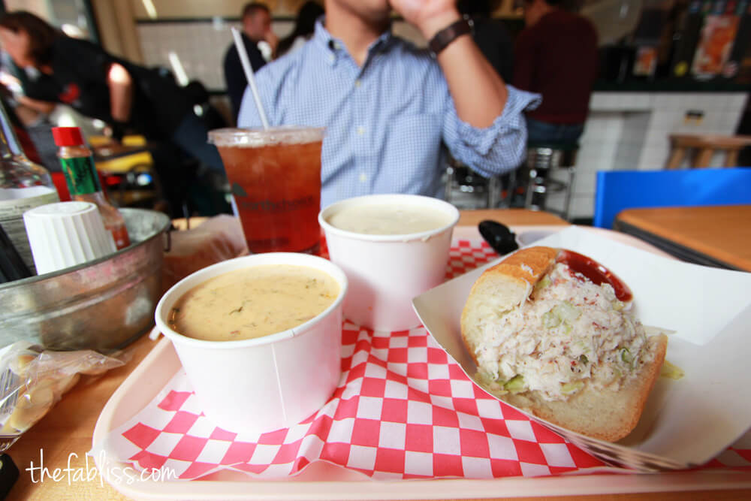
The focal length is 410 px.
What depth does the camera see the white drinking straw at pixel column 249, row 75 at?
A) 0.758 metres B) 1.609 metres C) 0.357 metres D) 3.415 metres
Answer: C) 0.357 metres
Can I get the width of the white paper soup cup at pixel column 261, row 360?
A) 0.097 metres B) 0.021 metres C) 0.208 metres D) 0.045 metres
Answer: A) 0.097 metres
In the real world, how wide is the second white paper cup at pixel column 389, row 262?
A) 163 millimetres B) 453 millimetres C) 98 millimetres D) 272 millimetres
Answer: C) 98 millimetres
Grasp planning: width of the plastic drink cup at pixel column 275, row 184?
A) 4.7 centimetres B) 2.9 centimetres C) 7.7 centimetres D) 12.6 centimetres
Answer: C) 7.7 centimetres
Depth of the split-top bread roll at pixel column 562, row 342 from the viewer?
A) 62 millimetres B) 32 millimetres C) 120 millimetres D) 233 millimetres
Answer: D) 233 millimetres
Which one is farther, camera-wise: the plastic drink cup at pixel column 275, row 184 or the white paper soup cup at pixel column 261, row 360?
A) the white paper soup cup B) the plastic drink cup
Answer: B) the plastic drink cup
